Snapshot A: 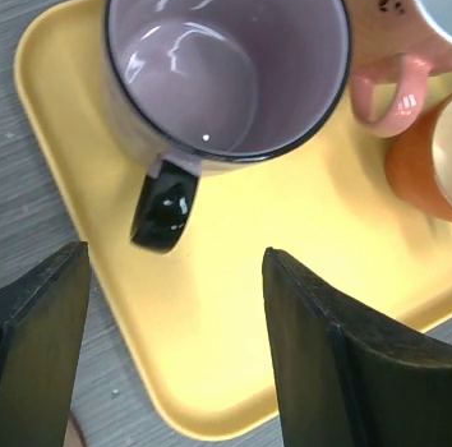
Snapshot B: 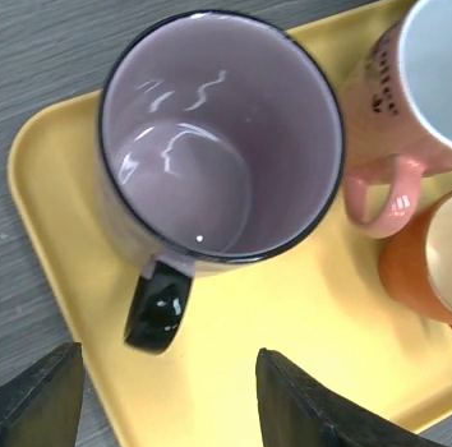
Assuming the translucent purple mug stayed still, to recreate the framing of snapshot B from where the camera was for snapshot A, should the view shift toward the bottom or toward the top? toward the top
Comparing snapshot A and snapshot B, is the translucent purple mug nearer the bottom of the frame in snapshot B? yes
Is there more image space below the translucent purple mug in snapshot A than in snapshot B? yes
